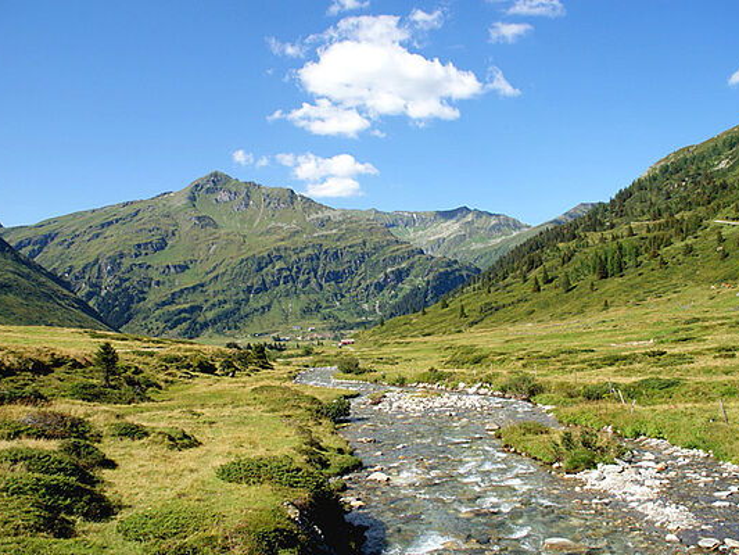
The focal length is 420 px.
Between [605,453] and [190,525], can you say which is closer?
[190,525]

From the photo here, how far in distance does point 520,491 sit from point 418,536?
25.3ft

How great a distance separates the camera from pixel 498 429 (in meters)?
36.0

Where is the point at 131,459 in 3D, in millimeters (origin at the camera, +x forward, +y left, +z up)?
(22155, 12395, -9515)

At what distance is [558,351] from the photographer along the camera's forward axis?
77884mm

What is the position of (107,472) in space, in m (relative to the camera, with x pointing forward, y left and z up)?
(19.73, 12.12, -9.04)

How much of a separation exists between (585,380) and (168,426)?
44.7m

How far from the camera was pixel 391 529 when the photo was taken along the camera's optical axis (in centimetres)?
1888

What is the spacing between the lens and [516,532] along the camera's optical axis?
18235 millimetres

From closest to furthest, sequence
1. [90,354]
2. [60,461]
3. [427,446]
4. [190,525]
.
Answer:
[190,525] < [60,461] < [427,446] < [90,354]

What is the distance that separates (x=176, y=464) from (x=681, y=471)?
2704 cm

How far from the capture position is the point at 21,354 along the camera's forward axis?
4887 cm

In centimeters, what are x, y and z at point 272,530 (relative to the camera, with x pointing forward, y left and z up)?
(1382, 316, -828)

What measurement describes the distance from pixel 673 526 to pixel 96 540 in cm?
2111

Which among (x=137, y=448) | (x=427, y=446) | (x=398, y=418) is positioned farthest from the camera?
(x=398, y=418)

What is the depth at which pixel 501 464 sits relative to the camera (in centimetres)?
2774

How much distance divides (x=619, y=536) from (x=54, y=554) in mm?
19575

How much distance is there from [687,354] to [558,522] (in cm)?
4927

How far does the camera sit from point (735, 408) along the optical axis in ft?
96.6

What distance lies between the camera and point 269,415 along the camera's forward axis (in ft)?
134

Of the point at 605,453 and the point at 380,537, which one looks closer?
the point at 380,537

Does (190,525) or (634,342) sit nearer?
(190,525)

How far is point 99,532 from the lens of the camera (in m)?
13.6
